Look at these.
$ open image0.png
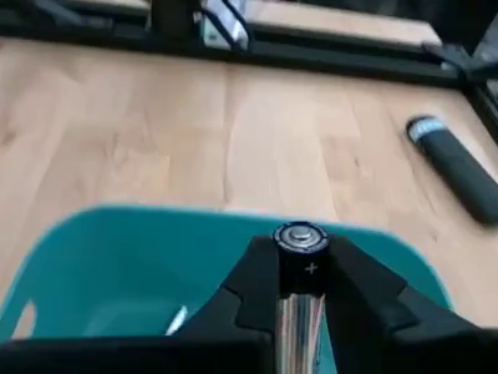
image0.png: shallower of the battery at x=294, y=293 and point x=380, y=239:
The battery at x=294, y=293.
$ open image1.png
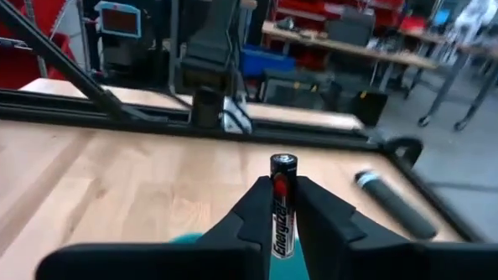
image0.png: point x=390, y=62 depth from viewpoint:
495 mm.
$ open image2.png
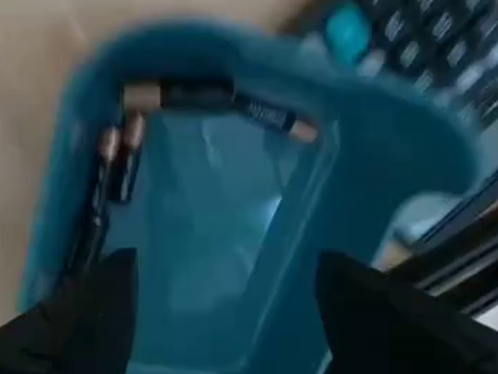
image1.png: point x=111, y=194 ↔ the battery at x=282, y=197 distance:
299 mm.
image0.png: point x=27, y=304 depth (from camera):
193 mm.
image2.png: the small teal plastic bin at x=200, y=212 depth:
226 mm.
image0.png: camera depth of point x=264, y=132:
389 mm.
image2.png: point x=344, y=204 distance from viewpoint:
226 mm.
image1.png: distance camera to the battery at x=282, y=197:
102 mm.
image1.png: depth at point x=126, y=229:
295 mm.
